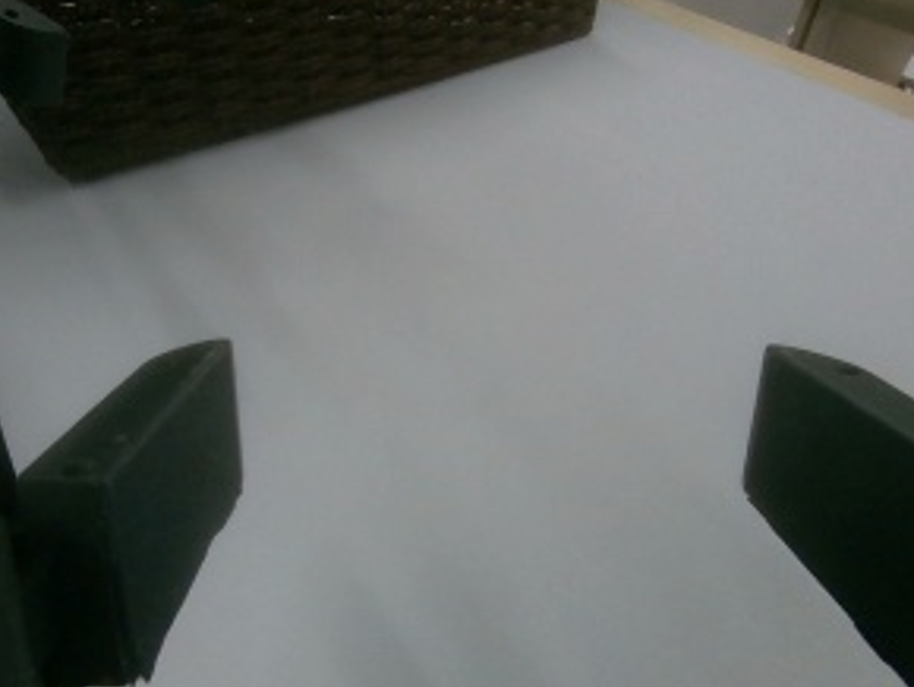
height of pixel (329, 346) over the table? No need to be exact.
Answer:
0 cm
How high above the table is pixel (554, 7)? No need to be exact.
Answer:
3 cm
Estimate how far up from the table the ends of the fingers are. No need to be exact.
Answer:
10 cm
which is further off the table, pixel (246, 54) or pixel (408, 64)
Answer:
Pixel (246, 54)
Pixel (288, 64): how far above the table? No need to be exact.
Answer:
3 cm
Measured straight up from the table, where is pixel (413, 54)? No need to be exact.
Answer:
2 cm
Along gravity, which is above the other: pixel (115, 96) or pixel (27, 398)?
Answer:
Pixel (115, 96)
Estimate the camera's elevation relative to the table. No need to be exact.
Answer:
19 cm
